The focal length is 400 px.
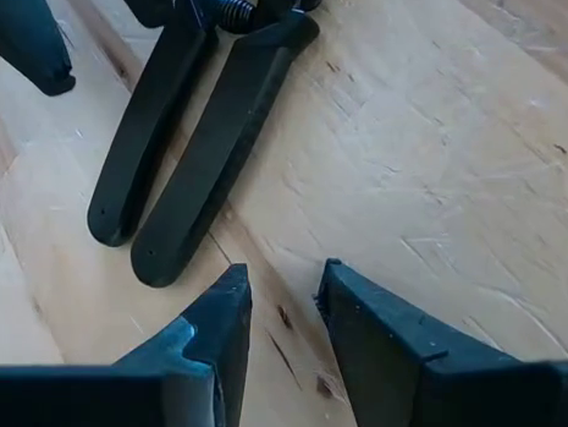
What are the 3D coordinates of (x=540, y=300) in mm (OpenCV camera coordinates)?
(56, 19, 91)

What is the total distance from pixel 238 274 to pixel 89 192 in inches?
3.33

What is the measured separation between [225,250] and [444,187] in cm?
6.4

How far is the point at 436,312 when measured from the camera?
0.323 feet

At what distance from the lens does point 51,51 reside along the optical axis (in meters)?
0.120

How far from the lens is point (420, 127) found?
0.102m

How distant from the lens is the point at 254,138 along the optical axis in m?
0.115

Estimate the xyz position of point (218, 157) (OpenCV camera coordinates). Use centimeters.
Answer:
(-2.0, -1.6, 11.5)

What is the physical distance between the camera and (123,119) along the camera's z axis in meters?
0.134

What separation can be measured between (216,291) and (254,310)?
0.035 metres

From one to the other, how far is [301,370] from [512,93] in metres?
0.087

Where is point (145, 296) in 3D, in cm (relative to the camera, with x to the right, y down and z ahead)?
(-4.8, 2.9, 13.3)

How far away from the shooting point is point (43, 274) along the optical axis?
154 mm

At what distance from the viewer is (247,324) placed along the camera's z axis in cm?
9.2

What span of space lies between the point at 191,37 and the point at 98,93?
0.050 metres

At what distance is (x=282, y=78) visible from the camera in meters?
0.113

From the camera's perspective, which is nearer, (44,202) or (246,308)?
(246,308)

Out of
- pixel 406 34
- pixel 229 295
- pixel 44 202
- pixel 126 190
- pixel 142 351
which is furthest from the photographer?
pixel 44 202

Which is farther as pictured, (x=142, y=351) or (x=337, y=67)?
(x=337, y=67)

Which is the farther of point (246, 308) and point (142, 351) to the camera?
point (246, 308)

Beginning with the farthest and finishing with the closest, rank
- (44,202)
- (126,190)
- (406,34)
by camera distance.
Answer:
(44,202), (126,190), (406,34)

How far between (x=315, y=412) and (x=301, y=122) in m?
0.081

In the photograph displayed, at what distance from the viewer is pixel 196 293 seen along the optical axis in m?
0.125
